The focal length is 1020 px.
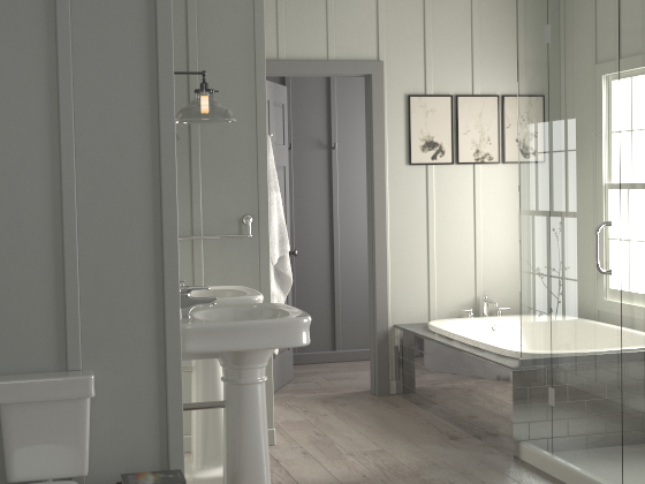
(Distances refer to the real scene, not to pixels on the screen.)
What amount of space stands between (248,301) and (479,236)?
2.70 m

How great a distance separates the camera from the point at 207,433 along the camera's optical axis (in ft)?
15.7

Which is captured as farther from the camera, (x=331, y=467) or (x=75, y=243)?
(x=331, y=467)

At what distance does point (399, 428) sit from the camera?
19.2 ft

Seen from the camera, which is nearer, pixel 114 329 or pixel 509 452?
pixel 114 329

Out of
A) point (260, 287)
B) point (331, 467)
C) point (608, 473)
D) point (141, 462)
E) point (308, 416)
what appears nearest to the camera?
point (141, 462)

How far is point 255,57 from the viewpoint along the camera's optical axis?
5.38 m

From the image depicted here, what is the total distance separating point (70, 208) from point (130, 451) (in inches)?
34.2

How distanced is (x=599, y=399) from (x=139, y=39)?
2508 millimetres

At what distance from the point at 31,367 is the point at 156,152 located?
33.2 inches

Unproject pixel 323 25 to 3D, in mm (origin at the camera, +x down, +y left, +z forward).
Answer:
(-1388, -4, 6534)

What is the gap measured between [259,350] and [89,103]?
1.17 metres

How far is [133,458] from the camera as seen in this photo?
11.6 feet

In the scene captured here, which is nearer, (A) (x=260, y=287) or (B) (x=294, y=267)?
(A) (x=260, y=287)

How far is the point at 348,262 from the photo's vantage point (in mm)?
8035

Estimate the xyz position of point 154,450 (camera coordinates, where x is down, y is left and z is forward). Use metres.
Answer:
(0.73, 0.59, 3.55)

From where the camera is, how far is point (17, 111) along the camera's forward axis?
11.1ft

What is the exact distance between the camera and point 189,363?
17.6 ft

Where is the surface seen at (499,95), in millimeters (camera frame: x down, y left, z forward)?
(-988, -1188, 6888)

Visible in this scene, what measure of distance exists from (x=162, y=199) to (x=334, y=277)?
455 centimetres

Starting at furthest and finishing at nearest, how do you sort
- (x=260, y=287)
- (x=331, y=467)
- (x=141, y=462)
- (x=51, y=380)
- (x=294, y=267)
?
(x=294, y=267), (x=260, y=287), (x=331, y=467), (x=141, y=462), (x=51, y=380)

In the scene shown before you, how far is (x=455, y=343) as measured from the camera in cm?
593

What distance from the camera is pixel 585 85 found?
4.50m
